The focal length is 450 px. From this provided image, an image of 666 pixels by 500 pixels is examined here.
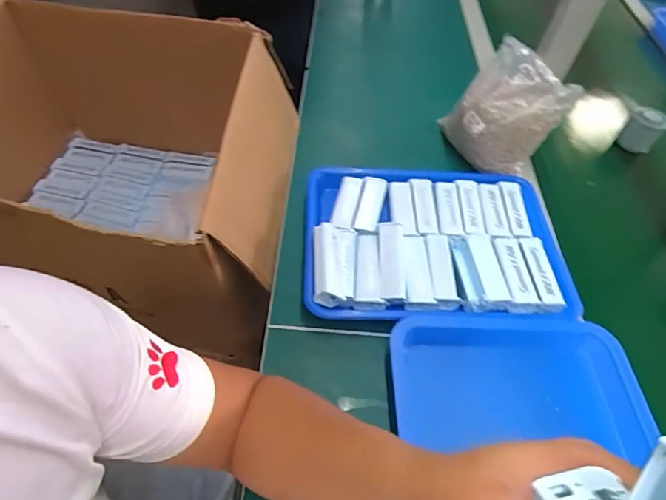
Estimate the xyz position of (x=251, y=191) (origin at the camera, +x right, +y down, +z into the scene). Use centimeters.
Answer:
(-10.8, -7.7, 58.9)

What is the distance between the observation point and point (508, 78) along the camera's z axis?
0.66m

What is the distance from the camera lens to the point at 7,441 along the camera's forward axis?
8.57 inches

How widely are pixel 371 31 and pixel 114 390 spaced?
3.417 feet

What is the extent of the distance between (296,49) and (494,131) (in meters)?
1.01

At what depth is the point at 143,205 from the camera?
864 millimetres

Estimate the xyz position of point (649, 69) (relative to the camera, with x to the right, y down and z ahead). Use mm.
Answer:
(852, -485, 1212)

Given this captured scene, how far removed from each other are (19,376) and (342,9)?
1087 mm

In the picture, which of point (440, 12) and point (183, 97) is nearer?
point (183, 97)

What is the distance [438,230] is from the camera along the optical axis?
60.2cm

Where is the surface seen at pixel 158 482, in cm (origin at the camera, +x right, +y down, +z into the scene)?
(-20.5, 27.4, 52.2)

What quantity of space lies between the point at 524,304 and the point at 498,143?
25.1 centimetres

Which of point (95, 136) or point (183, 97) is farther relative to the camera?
point (95, 136)

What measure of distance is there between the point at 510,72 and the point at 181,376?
2.035ft

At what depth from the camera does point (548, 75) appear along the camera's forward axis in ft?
2.10

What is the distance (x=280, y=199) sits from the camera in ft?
2.16

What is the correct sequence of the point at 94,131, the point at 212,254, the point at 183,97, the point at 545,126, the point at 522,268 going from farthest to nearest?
the point at 94,131
the point at 183,97
the point at 545,126
the point at 522,268
the point at 212,254

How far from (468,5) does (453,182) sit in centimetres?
81.3

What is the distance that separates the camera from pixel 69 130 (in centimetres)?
87.8

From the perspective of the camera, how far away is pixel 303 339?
524 mm

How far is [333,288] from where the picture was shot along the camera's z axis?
20.59 inches

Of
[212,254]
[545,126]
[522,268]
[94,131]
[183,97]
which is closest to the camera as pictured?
[212,254]
